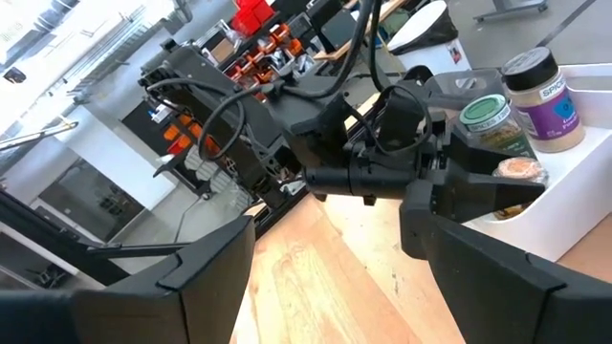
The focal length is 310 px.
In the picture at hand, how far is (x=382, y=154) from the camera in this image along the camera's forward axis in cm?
28.3

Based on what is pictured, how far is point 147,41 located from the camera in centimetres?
453.0

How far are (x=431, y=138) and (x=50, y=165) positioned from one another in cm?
571.4

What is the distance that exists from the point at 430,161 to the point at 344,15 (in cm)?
218.0

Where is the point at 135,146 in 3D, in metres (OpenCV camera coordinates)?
(-2.679, -0.429, 4.783)

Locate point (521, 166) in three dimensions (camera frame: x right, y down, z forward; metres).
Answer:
(0.180, -0.006, 0.258)

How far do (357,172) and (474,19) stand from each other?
3.495 metres

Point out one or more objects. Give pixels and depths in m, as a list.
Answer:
- black cap (532,71): 0.302 m

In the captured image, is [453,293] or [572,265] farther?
[572,265]

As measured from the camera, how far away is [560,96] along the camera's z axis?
12.21 inches

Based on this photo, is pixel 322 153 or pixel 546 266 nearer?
pixel 546 266

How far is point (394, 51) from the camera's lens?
202.1cm

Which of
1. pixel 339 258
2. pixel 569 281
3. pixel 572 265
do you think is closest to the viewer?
pixel 569 281

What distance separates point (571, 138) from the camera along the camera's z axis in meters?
0.330

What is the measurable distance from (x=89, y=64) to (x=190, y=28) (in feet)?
4.719

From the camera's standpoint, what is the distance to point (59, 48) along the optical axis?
3.590 meters

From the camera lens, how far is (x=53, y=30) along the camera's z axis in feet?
11.021

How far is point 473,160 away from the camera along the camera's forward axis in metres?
0.298
